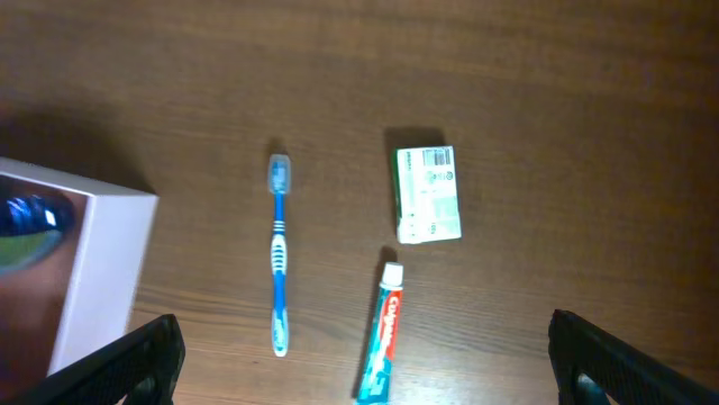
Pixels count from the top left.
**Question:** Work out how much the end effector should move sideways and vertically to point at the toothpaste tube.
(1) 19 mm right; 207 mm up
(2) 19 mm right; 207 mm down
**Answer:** (2) 19 mm right; 207 mm down

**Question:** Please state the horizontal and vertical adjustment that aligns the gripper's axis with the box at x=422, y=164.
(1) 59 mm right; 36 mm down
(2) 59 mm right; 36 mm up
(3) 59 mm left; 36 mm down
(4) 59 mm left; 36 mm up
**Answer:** (1) 59 mm right; 36 mm down

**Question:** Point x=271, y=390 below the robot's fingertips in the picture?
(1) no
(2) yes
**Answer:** (2) yes

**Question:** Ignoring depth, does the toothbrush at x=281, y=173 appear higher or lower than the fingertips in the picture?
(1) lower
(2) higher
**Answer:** (2) higher

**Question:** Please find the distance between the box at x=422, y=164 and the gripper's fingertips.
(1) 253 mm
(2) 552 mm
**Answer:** (1) 253 mm

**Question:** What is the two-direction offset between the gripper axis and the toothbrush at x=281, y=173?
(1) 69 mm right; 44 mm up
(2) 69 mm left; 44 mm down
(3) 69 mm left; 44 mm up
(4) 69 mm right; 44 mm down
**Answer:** (2) 69 mm left; 44 mm down

